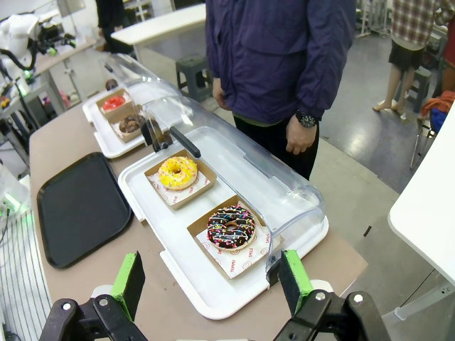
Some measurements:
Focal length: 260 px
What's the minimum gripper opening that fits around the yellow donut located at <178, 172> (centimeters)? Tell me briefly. The width of the yellow donut located at <178, 172> is 9.5 centimetres.
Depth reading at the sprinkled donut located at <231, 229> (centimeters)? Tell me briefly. In this image, the depth of the sprinkled donut located at <231, 229> is roughly 48.4 centimetres.
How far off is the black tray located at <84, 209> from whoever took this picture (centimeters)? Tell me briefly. The camera sees the black tray located at <84, 209> at a depth of 60.5 centimetres.
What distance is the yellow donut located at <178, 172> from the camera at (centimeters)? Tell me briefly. The yellow donut located at <178, 172> sits 62.8 centimetres from the camera.
